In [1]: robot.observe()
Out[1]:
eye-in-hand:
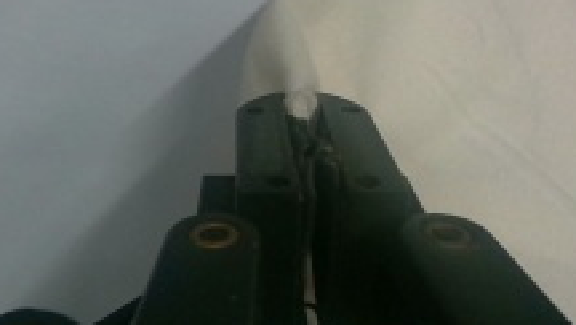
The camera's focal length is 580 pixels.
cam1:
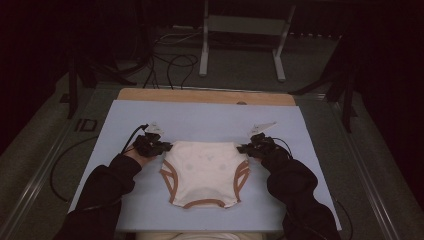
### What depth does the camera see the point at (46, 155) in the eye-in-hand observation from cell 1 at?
Somewhere near 13.8 centimetres.

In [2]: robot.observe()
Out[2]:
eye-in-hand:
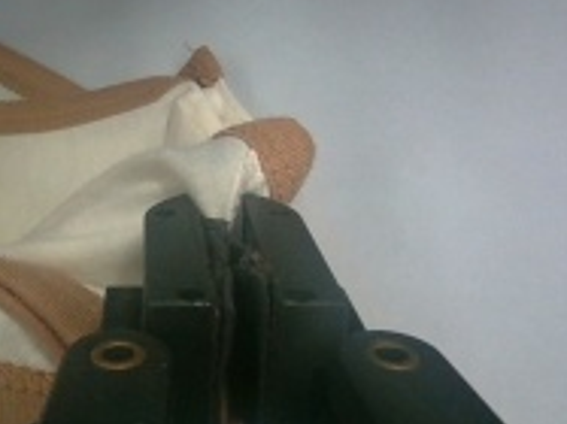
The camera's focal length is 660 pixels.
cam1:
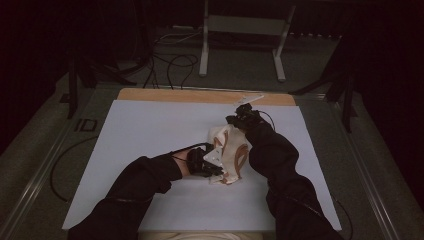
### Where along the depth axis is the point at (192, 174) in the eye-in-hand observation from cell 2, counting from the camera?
Roughly 13.3 centimetres.

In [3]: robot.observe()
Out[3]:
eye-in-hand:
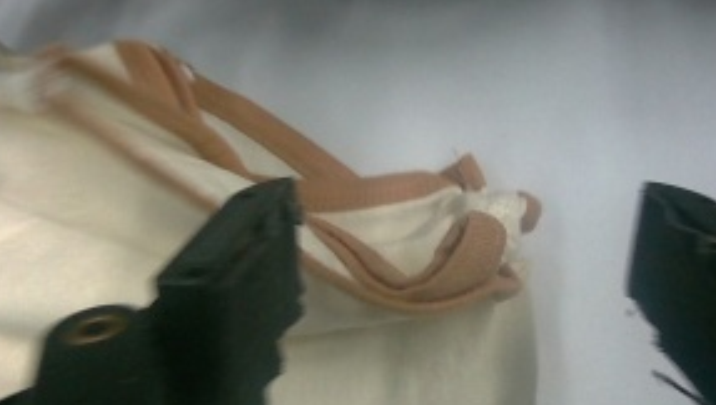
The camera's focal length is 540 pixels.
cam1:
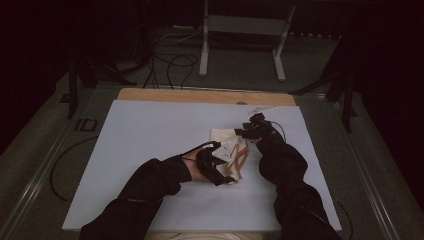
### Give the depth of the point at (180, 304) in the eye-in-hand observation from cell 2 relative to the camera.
8.1 centimetres.

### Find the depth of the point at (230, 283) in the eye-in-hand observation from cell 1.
I'd estimate 6.6 centimetres.

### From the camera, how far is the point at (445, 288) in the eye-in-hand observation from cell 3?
The point at (445, 288) in the eye-in-hand observation from cell 3 sits about 15.4 centimetres away.

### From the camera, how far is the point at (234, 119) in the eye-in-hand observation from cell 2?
The depth is 18.0 centimetres.

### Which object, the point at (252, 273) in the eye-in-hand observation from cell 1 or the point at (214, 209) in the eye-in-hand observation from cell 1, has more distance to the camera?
The point at (214, 209) in the eye-in-hand observation from cell 1, I'd say.

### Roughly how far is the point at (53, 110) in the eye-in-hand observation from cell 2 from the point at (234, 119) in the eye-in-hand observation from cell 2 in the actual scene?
Roughly 5.2 centimetres.

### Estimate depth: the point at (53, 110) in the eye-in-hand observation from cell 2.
The point at (53, 110) in the eye-in-hand observation from cell 2 sits about 18.0 centimetres away.

